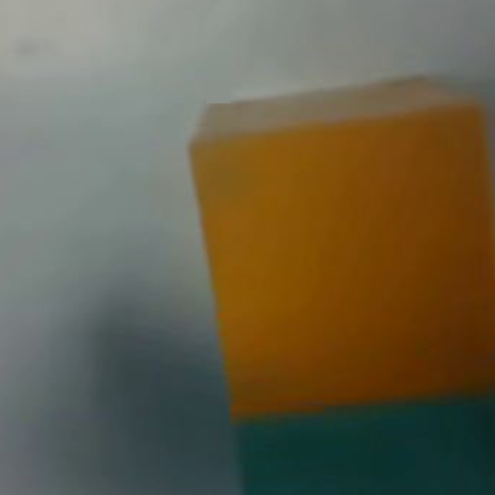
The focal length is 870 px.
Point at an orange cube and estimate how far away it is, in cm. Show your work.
Pixel: (354, 255)
Edges: (211, 263), (494, 230)
Apparent size = sqrt((494 - 211)^2 + (263 - 230)^2) = 285 px
Actual size ≈ 3.6 cm
Distance = focal length * actual size / apparent size = 870 * 3.6 / 285 = 11.0 cm
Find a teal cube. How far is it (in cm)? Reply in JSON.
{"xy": [383, 481], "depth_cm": 11.4}
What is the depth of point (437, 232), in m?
0.109
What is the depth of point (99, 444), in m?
0.166
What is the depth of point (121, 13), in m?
0.152
